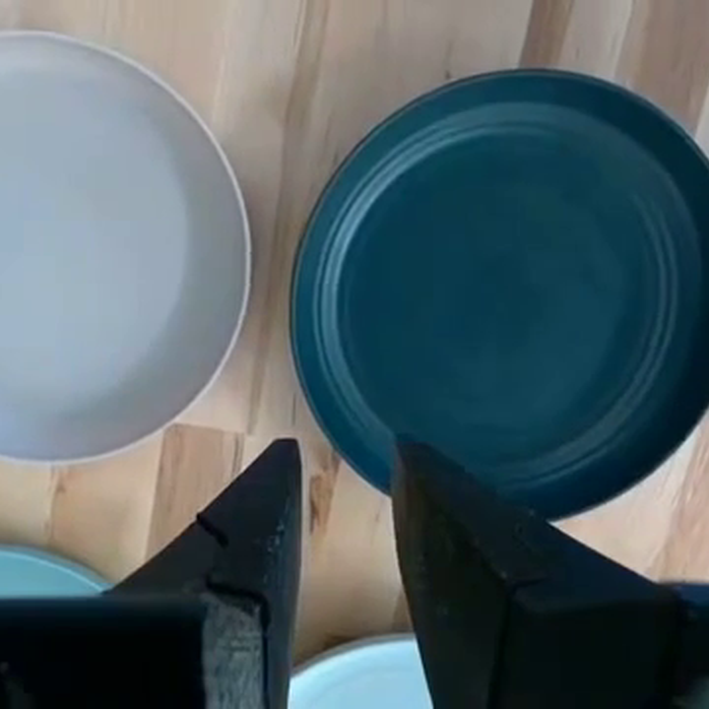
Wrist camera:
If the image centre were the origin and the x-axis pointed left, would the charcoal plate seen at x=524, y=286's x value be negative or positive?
negative
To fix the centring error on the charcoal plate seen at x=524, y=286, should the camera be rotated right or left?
right
